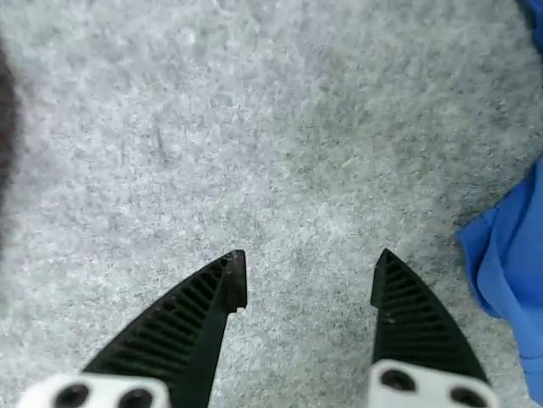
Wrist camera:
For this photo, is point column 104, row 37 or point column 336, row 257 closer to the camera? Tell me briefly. That's point column 104, row 37.
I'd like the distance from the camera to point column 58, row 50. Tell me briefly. 0.146 metres from the camera.
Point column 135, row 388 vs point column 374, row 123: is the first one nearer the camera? yes
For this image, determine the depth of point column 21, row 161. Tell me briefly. 0.162 metres or so.
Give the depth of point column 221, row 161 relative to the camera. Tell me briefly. 0.163 metres from the camera.
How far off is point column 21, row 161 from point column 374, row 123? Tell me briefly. Somewhere around 0.147 metres.
